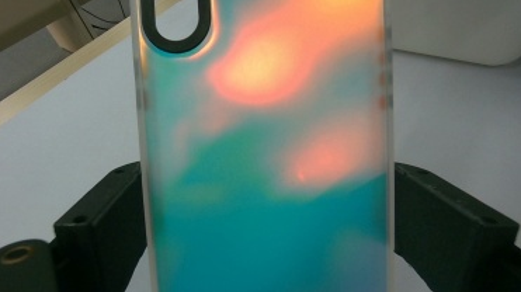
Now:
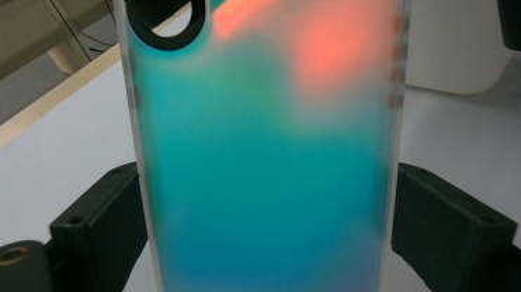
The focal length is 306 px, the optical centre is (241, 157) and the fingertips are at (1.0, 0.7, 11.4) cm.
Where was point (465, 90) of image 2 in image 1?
[489, 61]
